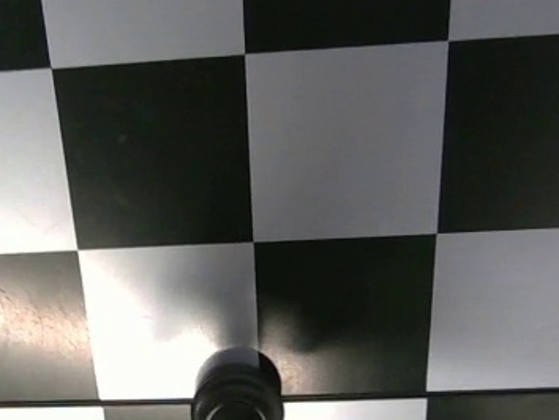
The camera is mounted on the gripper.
1. Estimate the distance from the camera to the surface at 294,315. Measure in cm.
11.3 centimeters
2. Camera-to-surface at 517,191 range in cm?
10.9 centimeters
3. What's the as-the-crow-flies distance from the surface at 294,315 to the surface at 78,109 in cm?
5.2 centimeters
4. How much is the distance from the surface at 15,87 to the surface at 13,122 in cm?
0.6 centimeters
